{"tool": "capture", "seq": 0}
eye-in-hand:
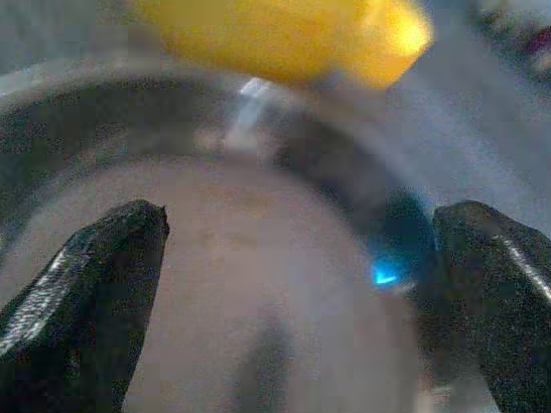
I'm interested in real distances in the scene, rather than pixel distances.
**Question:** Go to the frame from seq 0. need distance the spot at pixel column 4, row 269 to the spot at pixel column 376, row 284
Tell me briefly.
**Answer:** Just about 4.8 inches.

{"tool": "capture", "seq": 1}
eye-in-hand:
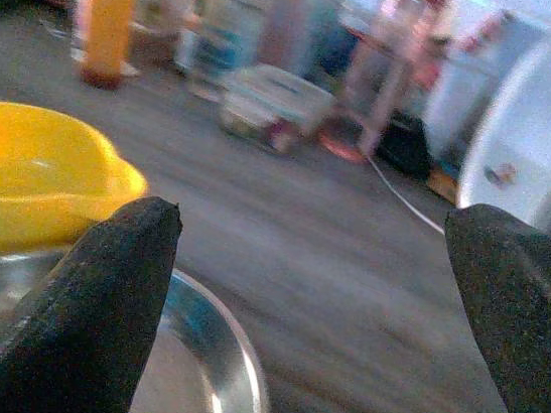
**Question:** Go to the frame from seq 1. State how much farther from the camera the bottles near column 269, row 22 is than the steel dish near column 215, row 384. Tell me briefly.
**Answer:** By about 12.1 inches.

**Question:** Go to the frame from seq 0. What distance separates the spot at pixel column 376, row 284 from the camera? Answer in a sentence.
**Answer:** The camera is 6.2 inches from the spot at pixel column 376, row 284.

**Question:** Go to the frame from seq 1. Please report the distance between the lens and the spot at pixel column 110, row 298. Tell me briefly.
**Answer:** It's 2.6 inches away.

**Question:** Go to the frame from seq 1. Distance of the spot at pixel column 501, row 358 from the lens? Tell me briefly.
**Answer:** Its depth is about 2.9 inches.

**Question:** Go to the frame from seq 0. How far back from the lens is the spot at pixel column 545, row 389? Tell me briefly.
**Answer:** Depth: 2.4 inches.

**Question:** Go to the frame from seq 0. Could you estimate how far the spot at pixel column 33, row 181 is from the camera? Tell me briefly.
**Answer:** Maybe 4.9 inches.

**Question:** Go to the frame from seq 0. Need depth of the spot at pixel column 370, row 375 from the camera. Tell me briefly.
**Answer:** Estimated at 5.5 inches.

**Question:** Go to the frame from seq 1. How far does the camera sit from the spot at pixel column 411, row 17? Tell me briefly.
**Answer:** Roughly 16.9 inches.

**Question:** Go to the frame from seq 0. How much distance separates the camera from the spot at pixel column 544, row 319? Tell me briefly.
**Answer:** Depth: 2.4 inches.

